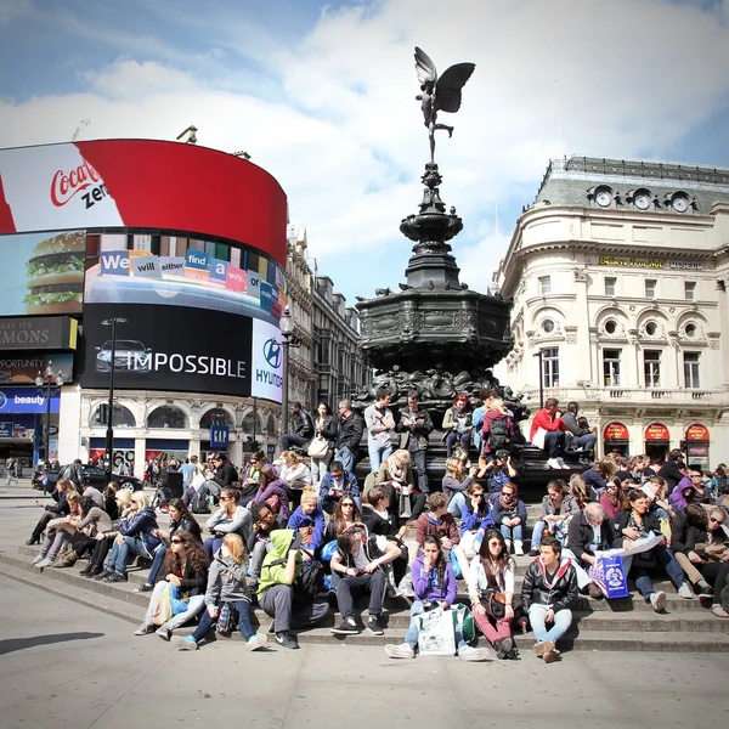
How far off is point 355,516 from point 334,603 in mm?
845

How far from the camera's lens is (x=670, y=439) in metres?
47.0

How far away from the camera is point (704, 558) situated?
7629 mm

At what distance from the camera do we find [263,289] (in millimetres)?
52125

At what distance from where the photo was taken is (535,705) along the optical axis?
16.2ft

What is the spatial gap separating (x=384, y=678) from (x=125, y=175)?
46554mm

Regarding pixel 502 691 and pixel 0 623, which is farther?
pixel 0 623

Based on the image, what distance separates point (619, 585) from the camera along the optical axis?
6.88 m

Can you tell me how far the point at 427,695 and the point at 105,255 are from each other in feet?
149

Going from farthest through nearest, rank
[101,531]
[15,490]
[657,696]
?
[15,490] > [101,531] > [657,696]

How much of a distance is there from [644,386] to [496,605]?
4418 centimetres

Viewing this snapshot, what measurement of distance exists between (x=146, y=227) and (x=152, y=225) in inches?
16.2

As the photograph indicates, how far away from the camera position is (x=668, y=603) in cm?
710

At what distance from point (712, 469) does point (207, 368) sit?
32606 mm

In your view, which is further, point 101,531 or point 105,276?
point 105,276

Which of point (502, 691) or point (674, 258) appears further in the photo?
point (674, 258)

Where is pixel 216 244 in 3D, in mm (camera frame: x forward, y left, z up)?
(48969, 9681, 7849)

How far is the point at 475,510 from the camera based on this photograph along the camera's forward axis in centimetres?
815

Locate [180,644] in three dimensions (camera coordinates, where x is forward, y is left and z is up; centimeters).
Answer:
(634, 156, -238)

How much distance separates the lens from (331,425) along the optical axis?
10164 mm

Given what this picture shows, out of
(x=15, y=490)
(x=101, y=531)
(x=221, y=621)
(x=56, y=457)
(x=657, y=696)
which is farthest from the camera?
(x=56, y=457)

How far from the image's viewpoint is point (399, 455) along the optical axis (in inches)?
348

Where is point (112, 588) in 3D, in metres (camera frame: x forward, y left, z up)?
(8.62, 2.91, -2.59)
